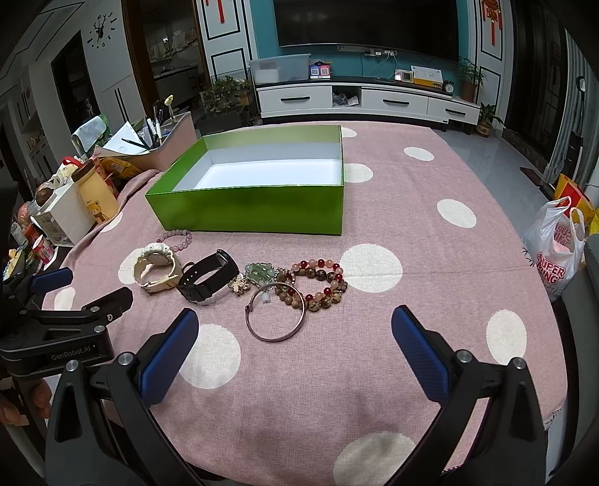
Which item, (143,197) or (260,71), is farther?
(260,71)

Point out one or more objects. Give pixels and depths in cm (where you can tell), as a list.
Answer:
- cream watch (155,267): 28.1 cm
- black watch (208,277)
- yellow bear bottle (96,196)
- pink bead bracelet (175,236)
- white shopping bag (558,251)
- empty green box (247,209): 27.5 cm

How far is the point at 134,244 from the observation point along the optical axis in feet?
1.050

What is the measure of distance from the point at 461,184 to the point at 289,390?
0.435 meters

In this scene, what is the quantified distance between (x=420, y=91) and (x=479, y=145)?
75.2 centimetres

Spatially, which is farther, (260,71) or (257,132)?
(260,71)

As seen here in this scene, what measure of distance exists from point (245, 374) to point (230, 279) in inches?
3.92

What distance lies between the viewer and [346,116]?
5.640ft

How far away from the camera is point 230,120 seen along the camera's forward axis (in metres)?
1.610

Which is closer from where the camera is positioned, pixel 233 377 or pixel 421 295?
pixel 233 377

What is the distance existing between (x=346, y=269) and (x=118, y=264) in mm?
347

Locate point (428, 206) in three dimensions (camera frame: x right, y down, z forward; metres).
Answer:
(0.204, -0.056, 0.311)

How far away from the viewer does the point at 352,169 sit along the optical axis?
1.295ft

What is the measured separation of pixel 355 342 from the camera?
0.638 feet

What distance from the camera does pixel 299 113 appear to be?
1701 mm

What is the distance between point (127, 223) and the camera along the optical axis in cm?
36.4

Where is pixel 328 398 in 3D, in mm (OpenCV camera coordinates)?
(27, 132, 162)

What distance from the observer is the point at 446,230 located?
0.275 m
